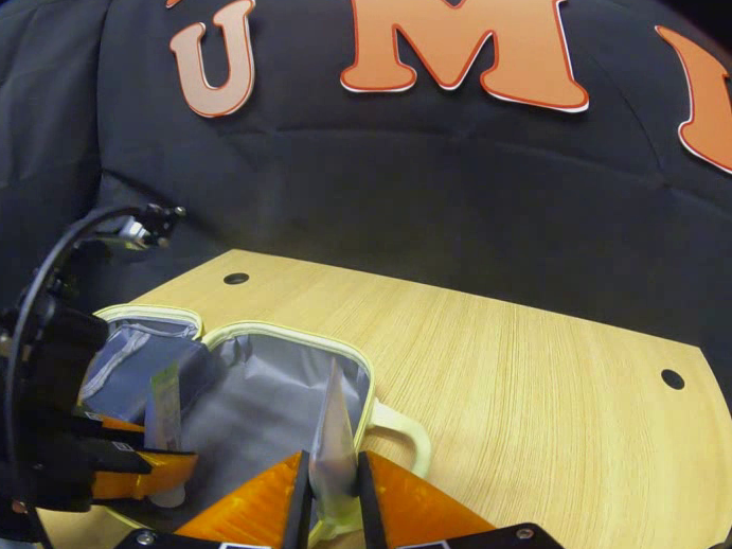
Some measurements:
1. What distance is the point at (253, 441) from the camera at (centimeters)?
about 28.2 centimeters
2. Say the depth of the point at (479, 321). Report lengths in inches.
about 21.4 inches
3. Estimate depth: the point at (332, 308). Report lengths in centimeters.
about 57.0 centimeters
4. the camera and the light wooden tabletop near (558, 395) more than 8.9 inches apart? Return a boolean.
true
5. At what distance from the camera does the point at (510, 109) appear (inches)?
about 16.5 inches
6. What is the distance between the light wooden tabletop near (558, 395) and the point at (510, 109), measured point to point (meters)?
about 0.441 meters
